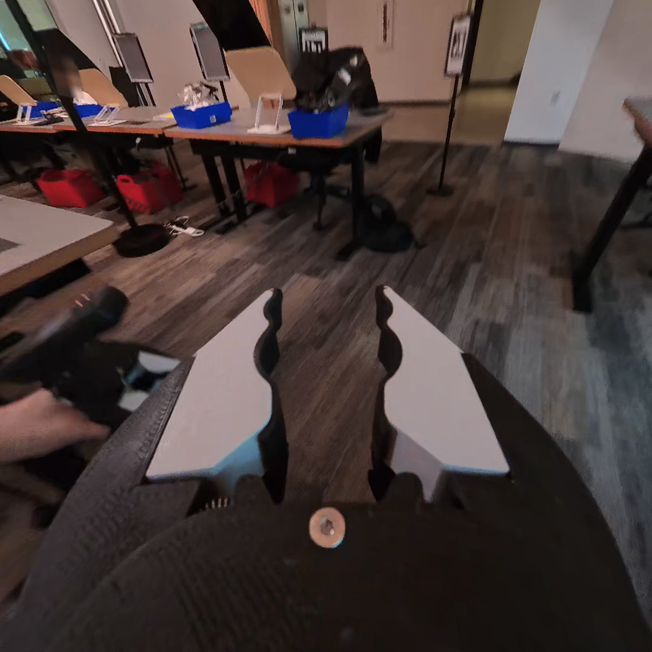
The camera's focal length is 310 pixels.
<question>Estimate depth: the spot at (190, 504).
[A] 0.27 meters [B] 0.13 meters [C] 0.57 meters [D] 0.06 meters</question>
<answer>D</answer>
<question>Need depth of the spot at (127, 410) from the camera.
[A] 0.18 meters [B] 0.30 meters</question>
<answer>B</answer>
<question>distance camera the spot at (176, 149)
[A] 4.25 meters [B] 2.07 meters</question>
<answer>A</answer>
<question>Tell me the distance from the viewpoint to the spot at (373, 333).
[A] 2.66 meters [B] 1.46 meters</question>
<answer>B</answer>
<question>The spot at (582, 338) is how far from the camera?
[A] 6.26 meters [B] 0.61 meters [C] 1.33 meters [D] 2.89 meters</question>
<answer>C</answer>
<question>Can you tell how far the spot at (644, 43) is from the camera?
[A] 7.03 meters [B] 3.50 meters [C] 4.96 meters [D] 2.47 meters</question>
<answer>D</answer>
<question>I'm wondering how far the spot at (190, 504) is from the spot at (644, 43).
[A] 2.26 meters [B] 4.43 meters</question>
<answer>B</answer>
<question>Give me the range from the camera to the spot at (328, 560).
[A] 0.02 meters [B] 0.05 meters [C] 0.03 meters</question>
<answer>B</answer>
